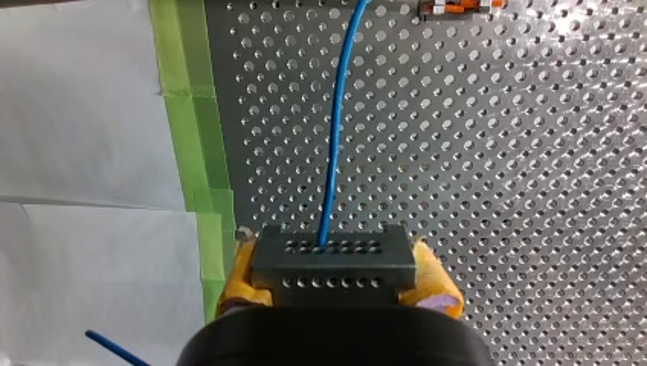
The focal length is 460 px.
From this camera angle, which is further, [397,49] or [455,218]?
[455,218]

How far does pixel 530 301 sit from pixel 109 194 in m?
0.46

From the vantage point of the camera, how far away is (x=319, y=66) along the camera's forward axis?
415 mm

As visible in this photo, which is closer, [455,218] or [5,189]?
[455,218]

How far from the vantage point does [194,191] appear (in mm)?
471

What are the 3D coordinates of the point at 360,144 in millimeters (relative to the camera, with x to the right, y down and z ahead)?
(34, -50, 438)

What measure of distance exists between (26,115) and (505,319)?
1.768 ft

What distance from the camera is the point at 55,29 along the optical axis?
0.43 m

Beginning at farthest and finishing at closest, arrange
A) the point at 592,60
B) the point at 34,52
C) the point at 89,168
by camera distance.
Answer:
1. the point at 89,168
2. the point at 34,52
3. the point at 592,60

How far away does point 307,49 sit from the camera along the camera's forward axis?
0.41m

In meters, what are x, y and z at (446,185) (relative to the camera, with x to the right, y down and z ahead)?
(0.117, -0.010, 0.445)

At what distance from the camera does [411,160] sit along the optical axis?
1.442 feet

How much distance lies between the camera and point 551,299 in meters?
0.48

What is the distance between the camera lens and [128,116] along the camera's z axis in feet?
1.48

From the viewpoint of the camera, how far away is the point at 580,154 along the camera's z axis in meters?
0.42

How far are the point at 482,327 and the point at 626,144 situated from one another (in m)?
0.23

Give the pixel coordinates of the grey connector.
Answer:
[333, 264]

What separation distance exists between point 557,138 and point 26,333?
65.8cm
